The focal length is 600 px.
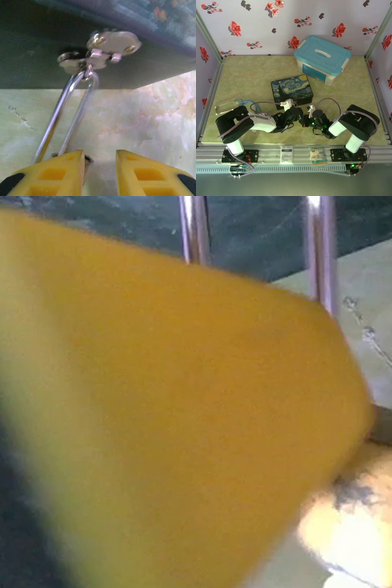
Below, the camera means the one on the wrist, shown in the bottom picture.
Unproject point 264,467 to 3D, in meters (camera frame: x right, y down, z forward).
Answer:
(0.006, 0.006, 0.048)

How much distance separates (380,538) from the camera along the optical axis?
0.280 ft

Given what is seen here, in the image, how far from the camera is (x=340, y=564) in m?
0.094

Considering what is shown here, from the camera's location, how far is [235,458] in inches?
1.83

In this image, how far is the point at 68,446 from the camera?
1.53 inches

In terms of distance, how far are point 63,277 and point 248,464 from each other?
0.019 m

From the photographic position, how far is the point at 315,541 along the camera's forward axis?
9.9cm

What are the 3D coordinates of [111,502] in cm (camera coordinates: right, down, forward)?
(-0.5, 0.7, 3.9)

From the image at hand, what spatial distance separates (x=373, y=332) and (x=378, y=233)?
0.024 meters

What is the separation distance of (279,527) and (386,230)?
3.94 inches

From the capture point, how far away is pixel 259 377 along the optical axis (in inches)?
2.07

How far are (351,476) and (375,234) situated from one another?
67 millimetres

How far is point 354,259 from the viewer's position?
0.136 m

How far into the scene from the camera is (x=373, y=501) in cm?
8.5

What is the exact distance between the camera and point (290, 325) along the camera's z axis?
0.198 ft

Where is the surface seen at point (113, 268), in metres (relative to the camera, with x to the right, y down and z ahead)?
(-0.006, -0.009, 0.046)
